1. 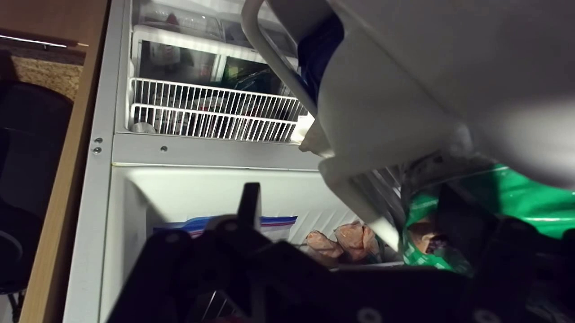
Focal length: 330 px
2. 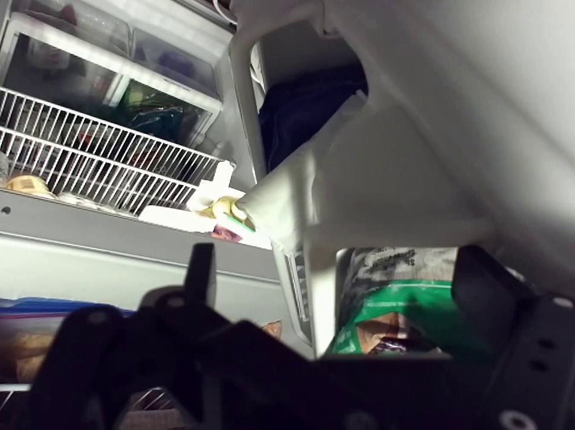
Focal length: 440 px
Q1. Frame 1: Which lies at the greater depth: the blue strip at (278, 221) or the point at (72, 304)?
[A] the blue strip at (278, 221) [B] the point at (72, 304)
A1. A

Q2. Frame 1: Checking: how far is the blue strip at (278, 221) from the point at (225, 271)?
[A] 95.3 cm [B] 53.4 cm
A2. B

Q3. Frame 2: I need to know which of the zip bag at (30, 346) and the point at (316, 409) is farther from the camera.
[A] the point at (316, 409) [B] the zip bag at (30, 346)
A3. B

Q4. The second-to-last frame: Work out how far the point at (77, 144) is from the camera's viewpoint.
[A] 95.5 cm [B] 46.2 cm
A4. B

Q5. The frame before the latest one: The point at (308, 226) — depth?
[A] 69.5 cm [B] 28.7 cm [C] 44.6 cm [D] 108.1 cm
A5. A

